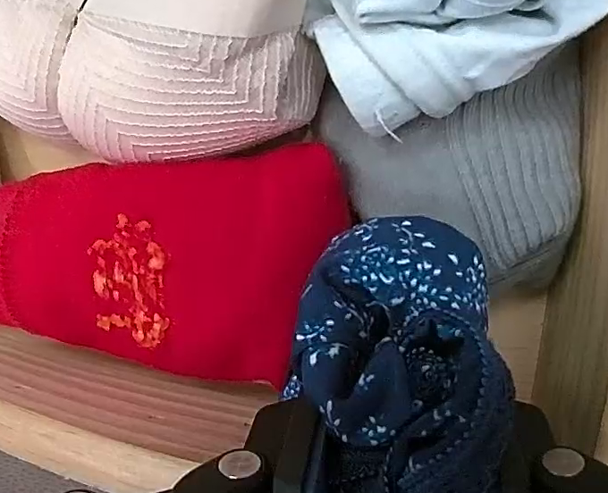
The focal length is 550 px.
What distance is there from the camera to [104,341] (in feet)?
0.469

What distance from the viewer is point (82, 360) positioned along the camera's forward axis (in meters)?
0.171

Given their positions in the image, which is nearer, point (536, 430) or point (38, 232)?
point (536, 430)

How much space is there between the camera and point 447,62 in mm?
111

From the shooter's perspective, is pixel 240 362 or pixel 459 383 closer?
pixel 459 383

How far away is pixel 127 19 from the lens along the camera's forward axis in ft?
0.411

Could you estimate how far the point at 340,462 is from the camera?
0.087 m

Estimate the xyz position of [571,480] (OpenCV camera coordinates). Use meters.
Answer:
(0.039, 0.036, 0.070)

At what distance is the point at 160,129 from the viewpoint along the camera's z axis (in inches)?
5.32

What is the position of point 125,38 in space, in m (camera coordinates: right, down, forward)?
(-0.046, -0.051, 0.127)

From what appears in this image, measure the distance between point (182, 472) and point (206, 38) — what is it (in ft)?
0.321

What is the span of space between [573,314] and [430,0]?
85 millimetres

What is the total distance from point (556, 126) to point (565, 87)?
0.041 ft

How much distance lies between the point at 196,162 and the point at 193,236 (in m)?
0.021

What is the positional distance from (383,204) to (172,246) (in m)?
0.053

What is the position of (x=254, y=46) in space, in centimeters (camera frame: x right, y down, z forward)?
(-1.2, -4.4, 11.8)

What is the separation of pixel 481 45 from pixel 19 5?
0.429 feet

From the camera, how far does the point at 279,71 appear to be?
12.2 cm

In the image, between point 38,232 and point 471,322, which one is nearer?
point 471,322

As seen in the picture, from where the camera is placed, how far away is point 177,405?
0.150 metres

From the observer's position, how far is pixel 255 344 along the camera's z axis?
0.434ft
